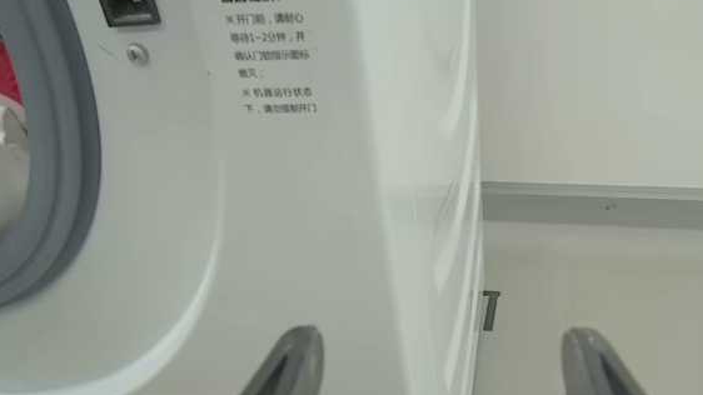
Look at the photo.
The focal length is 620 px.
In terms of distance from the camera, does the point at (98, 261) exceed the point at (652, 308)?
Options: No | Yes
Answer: No
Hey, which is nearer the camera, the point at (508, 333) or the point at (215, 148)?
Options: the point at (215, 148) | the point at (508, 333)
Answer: the point at (215, 148)
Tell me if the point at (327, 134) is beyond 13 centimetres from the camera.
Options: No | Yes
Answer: Yes
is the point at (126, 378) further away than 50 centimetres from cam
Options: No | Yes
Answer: No
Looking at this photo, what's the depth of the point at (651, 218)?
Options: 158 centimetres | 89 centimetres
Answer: 89 centimetres
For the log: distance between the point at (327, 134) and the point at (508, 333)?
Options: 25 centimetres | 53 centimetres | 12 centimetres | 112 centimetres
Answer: 53 centimetres
